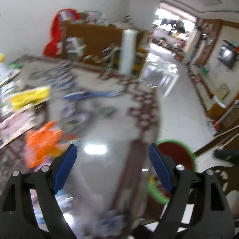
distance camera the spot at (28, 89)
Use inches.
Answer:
I'd estimate 12.4 in.
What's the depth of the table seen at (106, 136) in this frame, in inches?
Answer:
11.0 in.
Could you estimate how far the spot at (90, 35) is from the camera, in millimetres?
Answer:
About 415 mm from the camera.
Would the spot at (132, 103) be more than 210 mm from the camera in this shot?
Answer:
Yes.
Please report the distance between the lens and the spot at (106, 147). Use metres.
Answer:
Estimated at 0.260 m.
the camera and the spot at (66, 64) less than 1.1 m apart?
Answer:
Yes.
